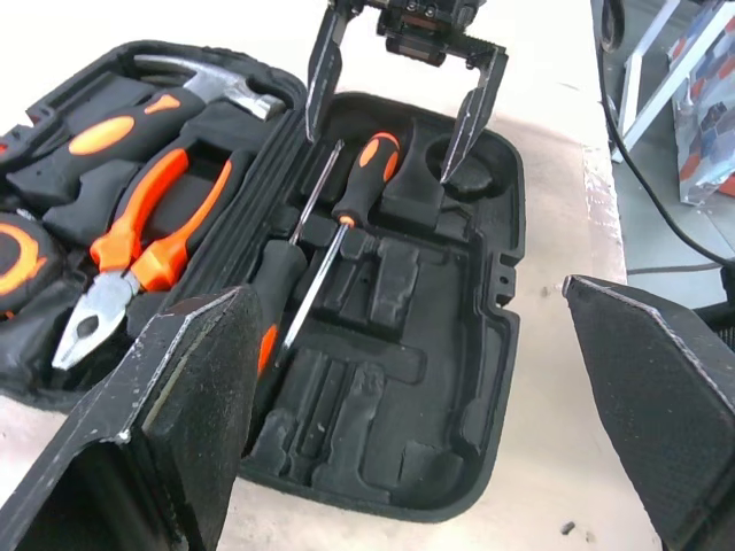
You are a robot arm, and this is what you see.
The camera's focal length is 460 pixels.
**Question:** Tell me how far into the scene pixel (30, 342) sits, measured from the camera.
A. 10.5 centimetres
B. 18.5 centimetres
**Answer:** B

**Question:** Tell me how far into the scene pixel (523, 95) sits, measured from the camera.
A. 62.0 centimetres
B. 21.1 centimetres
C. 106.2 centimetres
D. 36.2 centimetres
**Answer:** D

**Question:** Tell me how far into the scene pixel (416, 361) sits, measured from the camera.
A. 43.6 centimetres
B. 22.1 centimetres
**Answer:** B

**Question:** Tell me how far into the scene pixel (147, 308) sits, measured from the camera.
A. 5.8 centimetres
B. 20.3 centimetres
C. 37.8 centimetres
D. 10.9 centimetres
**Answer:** B

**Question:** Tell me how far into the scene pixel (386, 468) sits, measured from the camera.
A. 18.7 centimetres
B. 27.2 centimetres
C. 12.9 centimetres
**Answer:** A

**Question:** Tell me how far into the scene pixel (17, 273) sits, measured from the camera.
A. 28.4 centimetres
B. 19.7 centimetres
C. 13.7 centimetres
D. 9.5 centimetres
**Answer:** B

